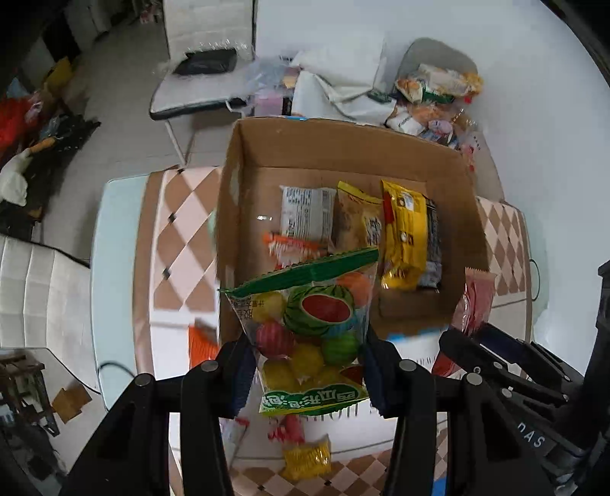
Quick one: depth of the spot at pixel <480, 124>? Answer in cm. 72.7 cm
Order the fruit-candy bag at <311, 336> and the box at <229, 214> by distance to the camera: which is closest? The fruit-candy bag
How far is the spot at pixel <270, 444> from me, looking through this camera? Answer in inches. 10.5 in
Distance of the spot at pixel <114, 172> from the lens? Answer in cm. 85.9 cm
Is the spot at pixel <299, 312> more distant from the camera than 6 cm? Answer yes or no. Yes
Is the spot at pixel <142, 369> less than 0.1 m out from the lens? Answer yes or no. No
